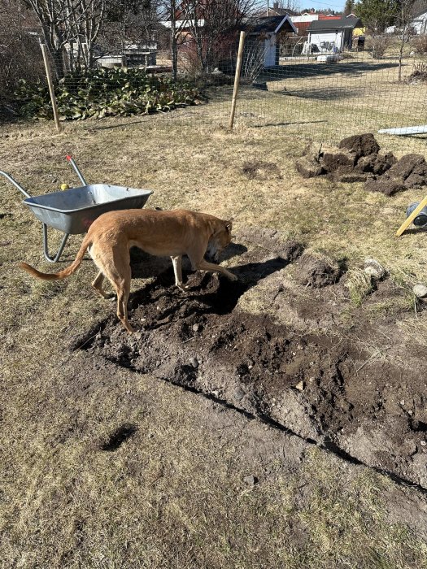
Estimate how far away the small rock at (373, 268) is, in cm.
447.3
